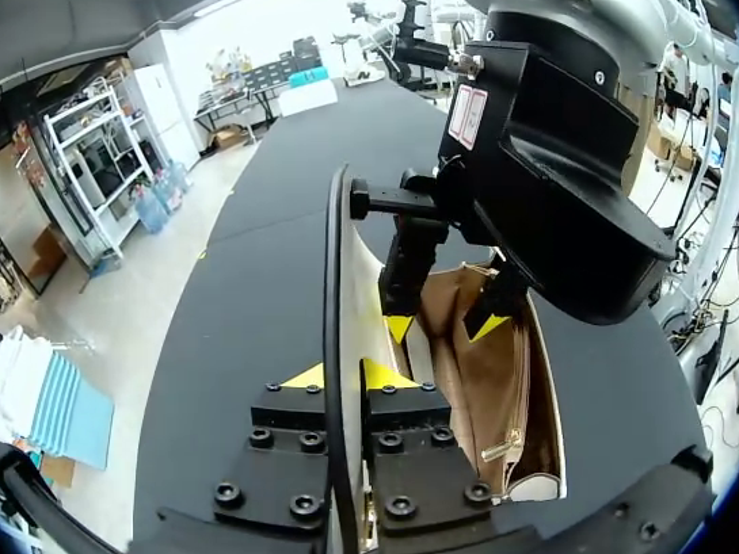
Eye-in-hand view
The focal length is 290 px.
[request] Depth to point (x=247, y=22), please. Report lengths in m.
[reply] That's 3.21 m.
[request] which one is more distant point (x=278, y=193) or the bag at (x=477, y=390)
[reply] Point (x=278, y=193), it's more distant.
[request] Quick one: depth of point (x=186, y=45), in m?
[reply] Estimated at 3.19 m.
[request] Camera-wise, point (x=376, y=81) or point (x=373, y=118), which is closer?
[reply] Closer: point (x=373, y=118)
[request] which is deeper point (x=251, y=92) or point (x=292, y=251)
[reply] Looks like point (x=251, y=92).
